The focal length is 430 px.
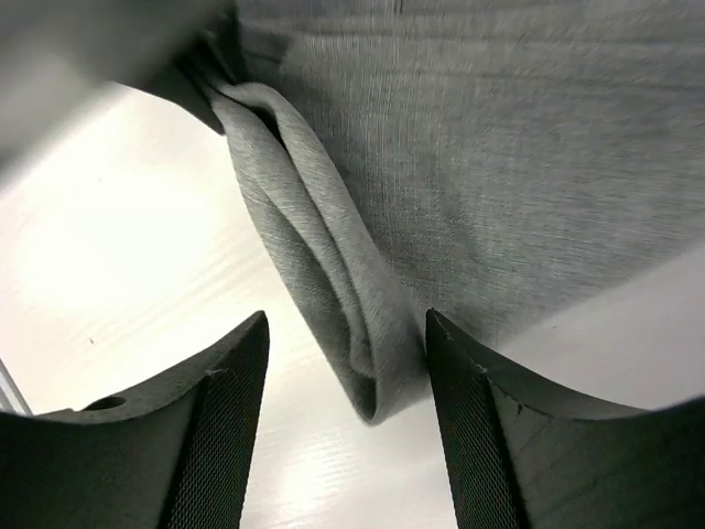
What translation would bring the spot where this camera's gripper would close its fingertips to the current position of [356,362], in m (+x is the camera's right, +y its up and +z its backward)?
(0.004, -0.014, -0.005)

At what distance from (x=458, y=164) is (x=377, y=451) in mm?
131

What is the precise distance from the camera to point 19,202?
243mm

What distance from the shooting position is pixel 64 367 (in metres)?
0.266

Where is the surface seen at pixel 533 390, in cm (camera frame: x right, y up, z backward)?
(3.7, -2.5, -8.6)

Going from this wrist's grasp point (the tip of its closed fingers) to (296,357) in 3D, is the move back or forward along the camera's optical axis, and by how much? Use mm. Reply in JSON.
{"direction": "forward", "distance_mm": 51}

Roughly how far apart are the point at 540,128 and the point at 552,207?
0.027 metres

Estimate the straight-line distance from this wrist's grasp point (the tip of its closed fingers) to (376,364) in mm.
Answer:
17

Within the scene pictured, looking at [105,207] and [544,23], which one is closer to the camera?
[544,23]

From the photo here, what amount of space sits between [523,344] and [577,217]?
50 mm

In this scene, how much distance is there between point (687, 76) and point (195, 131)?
0.593ft

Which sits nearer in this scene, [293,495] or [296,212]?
[296,212]

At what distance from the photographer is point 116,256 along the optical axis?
0.743ft

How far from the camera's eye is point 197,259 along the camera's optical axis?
0.207 meters

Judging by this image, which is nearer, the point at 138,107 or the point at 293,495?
the point at 138,107

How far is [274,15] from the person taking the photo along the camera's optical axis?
16.5 centimetres

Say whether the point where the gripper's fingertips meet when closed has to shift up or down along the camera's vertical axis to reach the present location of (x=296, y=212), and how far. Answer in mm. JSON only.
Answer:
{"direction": "up", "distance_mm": 39}

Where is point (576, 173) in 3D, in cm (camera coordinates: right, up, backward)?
(7.5, 3.1, -14.2)

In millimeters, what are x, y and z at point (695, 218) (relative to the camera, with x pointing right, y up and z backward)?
(109, 15, -134)

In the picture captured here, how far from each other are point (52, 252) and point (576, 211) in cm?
26.7

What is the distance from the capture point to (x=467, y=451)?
0.098 meters

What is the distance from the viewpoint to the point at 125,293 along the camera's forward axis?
0.231 metres

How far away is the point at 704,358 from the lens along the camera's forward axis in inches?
5.60

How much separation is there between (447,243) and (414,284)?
22mm

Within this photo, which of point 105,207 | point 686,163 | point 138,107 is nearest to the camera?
point 686,163

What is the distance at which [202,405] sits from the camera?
0.273 feet

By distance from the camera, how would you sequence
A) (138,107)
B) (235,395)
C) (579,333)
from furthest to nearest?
(138,107), (579,333), (235,395)
